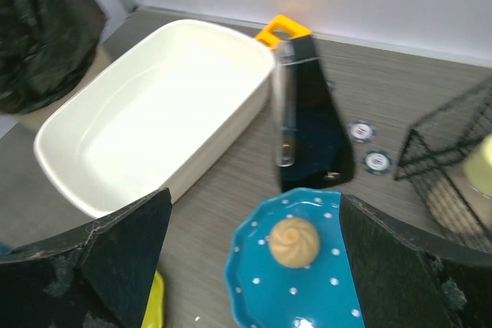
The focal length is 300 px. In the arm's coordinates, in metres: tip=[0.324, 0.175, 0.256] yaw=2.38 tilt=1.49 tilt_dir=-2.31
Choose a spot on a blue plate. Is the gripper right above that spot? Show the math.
Blue plate: at (282, 297)
Where the gripper would land: (295, 292)
Gap right in the image ≈ -0.016 m
Gap up in the image ≈ -0.004 m
Image right, in the arm's axes = (cos(yaw), sin(yaw)) = (cos(2.38), sin(2.38)) = (-0.724, 0.690)
Image up, in the arm's axes = (-sin(yaw), cos(yaw)) = (-0.690, -0.724)
Move = gap right · image right + gap up · image up = -0.016 · (-0.724, 0.690) + (-0.004) · (-0.690, -0.724) = (0.014, -0.008) m
Goal = tip + move = (0.324, 0.175) + (0.014, -0.008) = (0.338, 0.167) m
Distance to move = √(0.014² + (-0.008)²) = 0.016 m
Lined up (within 0.02 m)? 0.016 < 0.02, so yes
